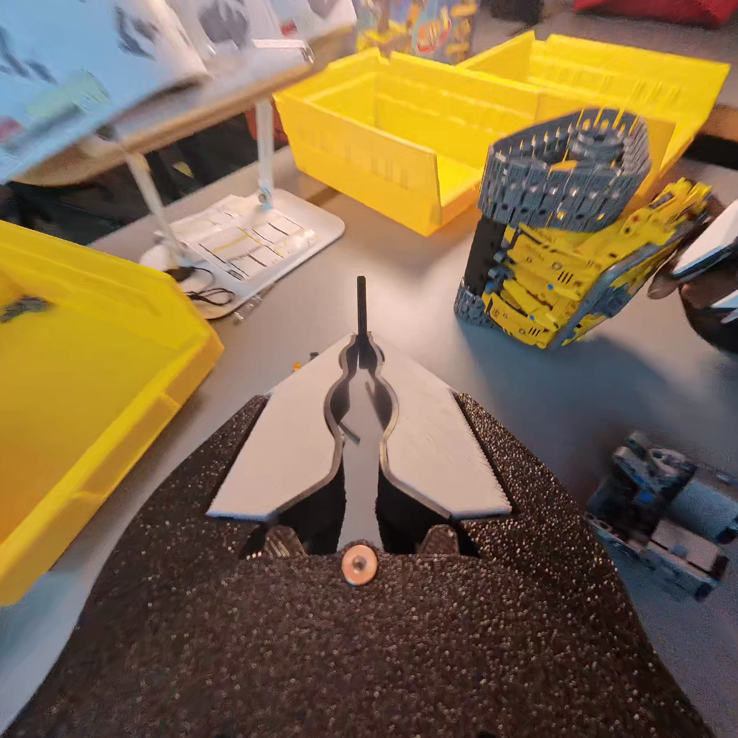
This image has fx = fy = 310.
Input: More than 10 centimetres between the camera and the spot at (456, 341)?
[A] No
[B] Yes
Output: B
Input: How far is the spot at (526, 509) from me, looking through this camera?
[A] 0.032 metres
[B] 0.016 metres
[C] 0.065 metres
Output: C
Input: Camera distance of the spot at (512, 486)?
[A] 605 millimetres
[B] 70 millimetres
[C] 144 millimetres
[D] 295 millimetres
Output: B
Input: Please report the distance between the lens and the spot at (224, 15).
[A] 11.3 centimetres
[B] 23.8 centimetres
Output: B
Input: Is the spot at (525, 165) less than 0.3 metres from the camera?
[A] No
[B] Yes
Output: B
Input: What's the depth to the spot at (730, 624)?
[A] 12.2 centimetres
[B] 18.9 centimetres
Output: B
